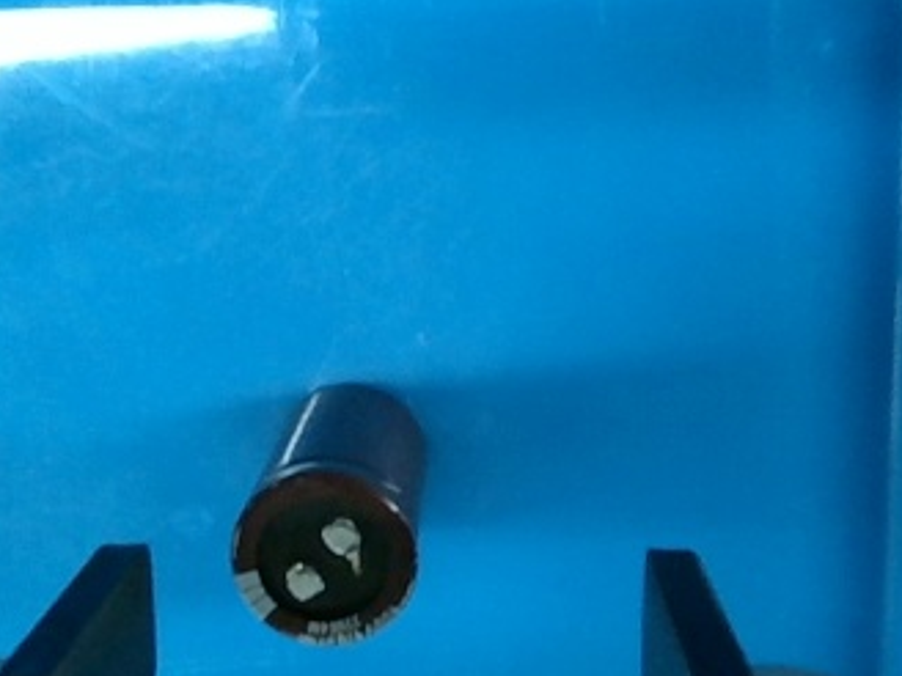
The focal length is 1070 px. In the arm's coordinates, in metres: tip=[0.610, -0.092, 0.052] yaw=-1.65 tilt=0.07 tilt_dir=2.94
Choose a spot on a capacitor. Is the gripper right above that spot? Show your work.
Capacitor: pixel (331, 512)
Spot straight below the gripper: (396, 619)
Offset right in the image ≈ -0.008 m
Offset up in the image ≈ 0.018 m
Image right, in the arm's axes = (cos(yaw), sin(yaw)) = (cos(-1.65), sin(-1.65)) = (-0.079, -0.997)
Image up, in the arm's axes = (-sin(yaw), cos(yaw)) = (0.997, -0.079)
Move = offset right · image right + offset up · image up = -0.008 · (-0.079, -0.997) + 0.018 · (0.997, -0.079) = (0.019, 0.007) m
Target = tip + move = (0.610, -0.092) + (0.019, 0.007) = (0.629, -0.085) m
Distance to move = √(0.019² + 0.007²) = 0.02025 m
Lined up (within 0.02 m)? 0.02025 ≥ 0.02, so no
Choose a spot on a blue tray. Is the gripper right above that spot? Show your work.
Blue tray: pixel (675, 105)
Spot straight below the gripper: (396, 619)
Offset right in the image ≈ 0.052 m
Offset up in the image ≈ 0.077 m
Image right, in the arm's axes = (cos(yaw), sin(yaw)) = (cos(-1.65), sin(-1.65)) = (-0.079, -0.997)
Image up, in the arm's axes = (-sin(yaw), cos(yaw)) = (0.997, -0.079)
Move = offset right · image right + offset up · image up = 0.052 · (-0.079, -0.997) + 0.077 · (0.997, -0.079) = (0.073, -0.058) m
Target = tip + move = (0.610, -0.092) + (0.073, -0.058) = (0.683, -0.150) m
Distance to move = √(0.073² + (-0.058)²) = 0.093 m
Lined up (within 0.02 m)? 0.093 ≥ 0.02, so no
